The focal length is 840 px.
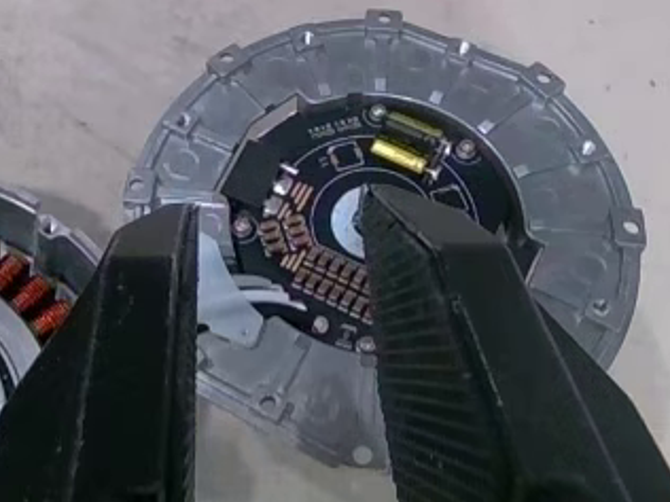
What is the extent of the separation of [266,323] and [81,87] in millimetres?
83

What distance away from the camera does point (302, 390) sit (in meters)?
0.144

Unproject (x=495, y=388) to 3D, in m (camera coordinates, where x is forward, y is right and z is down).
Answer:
(0.068, 0.012, 0.010)

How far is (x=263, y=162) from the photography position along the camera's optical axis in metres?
0.165

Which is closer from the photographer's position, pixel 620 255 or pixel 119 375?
pixel 119 375

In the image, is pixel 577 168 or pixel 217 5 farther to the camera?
pixel 217 5

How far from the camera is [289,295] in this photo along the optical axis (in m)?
0.154

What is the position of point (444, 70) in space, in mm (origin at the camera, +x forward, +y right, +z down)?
(175, 22, -37)

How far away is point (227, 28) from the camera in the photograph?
0.215 m

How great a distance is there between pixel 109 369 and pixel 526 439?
0.032 meters

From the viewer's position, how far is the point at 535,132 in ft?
0.559

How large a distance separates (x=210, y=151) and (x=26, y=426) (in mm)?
104

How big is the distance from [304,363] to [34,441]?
0.086 meters

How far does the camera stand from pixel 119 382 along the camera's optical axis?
65 mm

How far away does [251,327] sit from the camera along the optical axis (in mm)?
146

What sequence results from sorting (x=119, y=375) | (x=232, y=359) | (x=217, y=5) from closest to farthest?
(x=119, y=375), (x=232, y=359), (x=217, y=5)

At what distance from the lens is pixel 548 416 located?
0.221 ft

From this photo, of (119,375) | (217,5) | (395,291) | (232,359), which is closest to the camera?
(119,375)

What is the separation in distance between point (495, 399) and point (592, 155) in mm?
114

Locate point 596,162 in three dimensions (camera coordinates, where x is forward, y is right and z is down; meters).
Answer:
(0.170, 0.050, -0.018)

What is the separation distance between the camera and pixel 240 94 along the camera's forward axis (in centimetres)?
16.8
